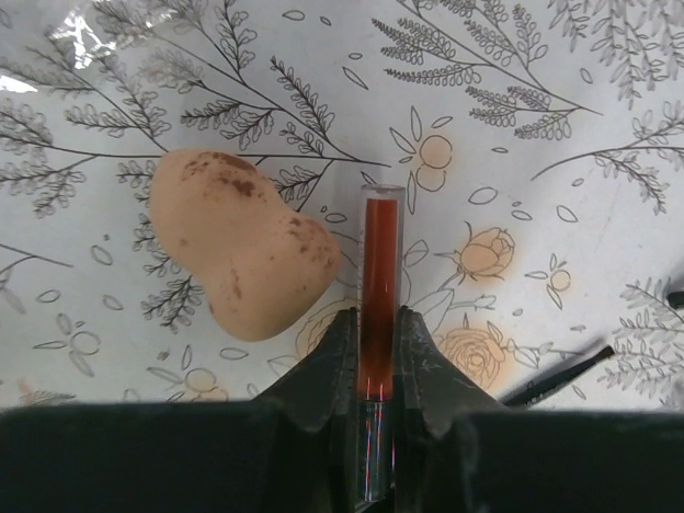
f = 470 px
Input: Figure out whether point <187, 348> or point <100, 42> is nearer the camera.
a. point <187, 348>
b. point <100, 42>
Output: b. point <100, 42>
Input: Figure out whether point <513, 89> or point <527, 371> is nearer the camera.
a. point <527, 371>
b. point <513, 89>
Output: b. point <513, 89>
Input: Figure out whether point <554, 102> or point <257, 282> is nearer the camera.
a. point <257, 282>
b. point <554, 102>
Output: a. point <257, 282>
